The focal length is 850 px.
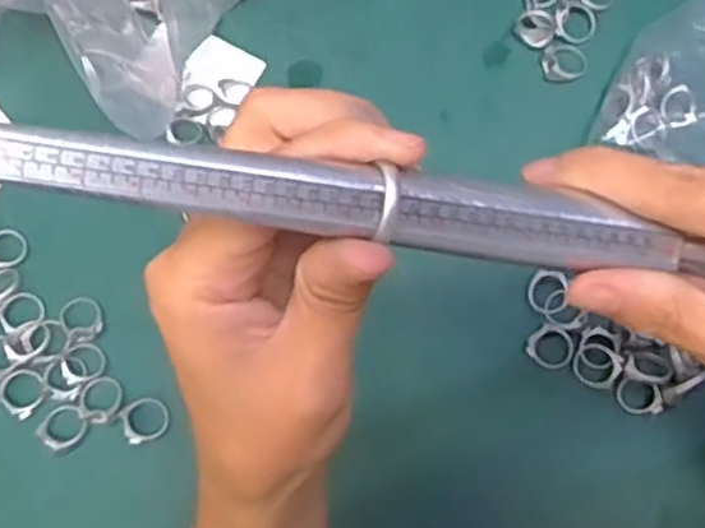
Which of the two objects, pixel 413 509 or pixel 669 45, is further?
pixel 669 45

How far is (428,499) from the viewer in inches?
17.96

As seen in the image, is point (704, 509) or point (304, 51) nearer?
point (704, 509)

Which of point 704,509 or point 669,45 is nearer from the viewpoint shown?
point 704,509

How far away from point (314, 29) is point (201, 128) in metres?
0.096

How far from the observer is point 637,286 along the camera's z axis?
222 millimetres

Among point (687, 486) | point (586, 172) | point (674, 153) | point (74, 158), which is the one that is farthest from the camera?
point (674, 153)

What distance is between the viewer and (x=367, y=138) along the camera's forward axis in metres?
0.201

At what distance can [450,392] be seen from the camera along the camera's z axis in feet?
1.488

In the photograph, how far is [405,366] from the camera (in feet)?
1.482

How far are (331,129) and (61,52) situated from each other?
1.300 feet

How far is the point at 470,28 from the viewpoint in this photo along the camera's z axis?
21.17 inches

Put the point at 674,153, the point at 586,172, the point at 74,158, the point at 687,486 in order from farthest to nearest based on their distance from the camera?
the point at 674,153 → the point at 687,486 → the point at 586,172 → the point at 74,158

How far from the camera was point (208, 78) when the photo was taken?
52.9cm

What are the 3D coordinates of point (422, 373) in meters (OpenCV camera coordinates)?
(0.037, 0.058, 0.453)

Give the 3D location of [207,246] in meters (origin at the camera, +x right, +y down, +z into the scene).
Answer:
(-0.036, -0.004, 0.213)

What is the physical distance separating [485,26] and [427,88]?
5.7cm

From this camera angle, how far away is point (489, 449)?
0.457m

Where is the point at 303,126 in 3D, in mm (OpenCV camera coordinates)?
(-13, -35, 216)

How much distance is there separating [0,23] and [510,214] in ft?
1.449

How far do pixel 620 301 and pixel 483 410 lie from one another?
242 mm

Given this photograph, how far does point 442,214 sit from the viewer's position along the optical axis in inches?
8.06

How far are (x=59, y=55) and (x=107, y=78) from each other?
3.7 cm
